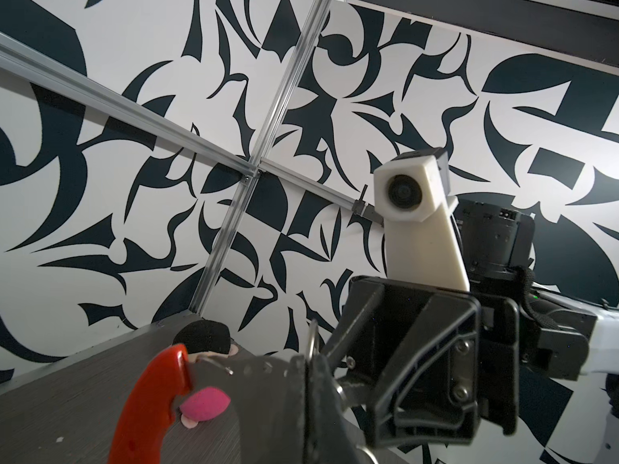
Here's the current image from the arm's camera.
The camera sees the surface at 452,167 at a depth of 67 cm.
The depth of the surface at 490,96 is 65 cm.
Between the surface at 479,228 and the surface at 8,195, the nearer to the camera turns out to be the surface at 479,228.
